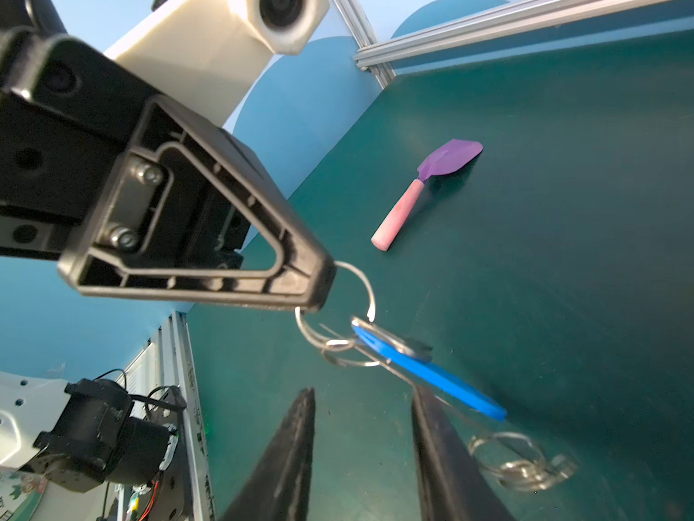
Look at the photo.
If every pixel's y were replaced by height minus y, which side would the purple shovel land on, left or right? Answer: right
Reading the image line by line, starting at the top like a page of text, which of the pink handle or the purple shovel comes earlier? Answer: the purple shovel
Which is nearer to bumping into the top border of the picture: the pink handle or the purple shovel? Answer: the purple shovel
Would it be wrong to say the gripper is to the left of the purple shovel in the wrist camera image? Answer: no
